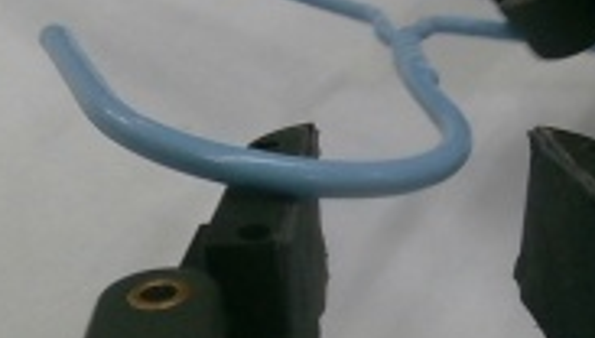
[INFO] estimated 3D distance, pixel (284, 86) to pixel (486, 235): 0.072 meters
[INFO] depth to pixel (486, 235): 0.177 meters
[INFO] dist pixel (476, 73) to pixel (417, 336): 0.100 meters
